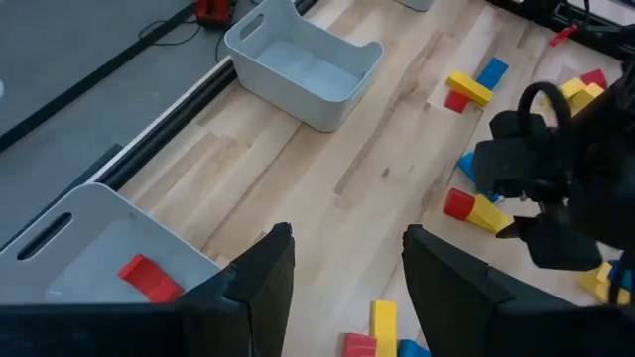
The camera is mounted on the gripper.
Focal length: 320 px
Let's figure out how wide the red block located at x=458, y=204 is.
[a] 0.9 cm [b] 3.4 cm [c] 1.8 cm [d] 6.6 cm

b

